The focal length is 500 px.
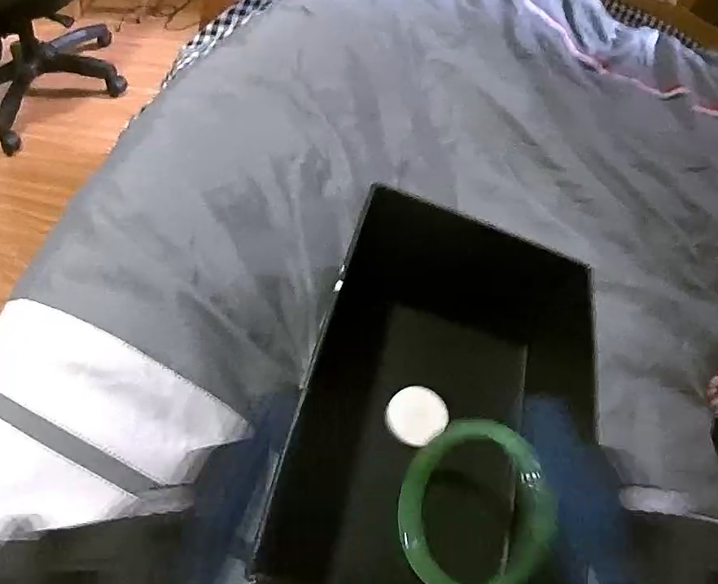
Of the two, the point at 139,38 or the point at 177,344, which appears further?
the point at 139,38

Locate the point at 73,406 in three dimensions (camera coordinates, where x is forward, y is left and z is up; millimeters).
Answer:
(168, 111, -44)

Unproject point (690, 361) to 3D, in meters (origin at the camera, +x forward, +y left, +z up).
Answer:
(0.278, -0.217, -0.047)

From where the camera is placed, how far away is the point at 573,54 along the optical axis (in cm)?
46.5

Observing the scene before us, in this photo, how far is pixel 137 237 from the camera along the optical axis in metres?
0.214

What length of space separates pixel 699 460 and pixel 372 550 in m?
0.200

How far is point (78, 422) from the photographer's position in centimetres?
16.6

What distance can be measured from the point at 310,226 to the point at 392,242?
5.1 cm

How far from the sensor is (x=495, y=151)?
0.348 meters

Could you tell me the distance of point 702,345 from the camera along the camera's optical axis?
0.931ft

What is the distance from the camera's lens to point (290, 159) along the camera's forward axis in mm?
276

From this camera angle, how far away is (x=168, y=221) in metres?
0.224

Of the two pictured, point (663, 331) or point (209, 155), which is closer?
point (209, 155)

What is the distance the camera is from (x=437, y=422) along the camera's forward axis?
23.4 cm

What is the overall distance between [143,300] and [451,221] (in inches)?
5.54

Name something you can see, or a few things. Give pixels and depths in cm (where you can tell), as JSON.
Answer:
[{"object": "black open box", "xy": [334, 393], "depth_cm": 23.2}, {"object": "small white round case", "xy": [418, 415], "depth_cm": 23.4}, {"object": "green bangle", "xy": [479, 511]}]

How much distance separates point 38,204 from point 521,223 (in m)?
1.098

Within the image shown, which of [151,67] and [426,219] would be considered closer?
[426,219]
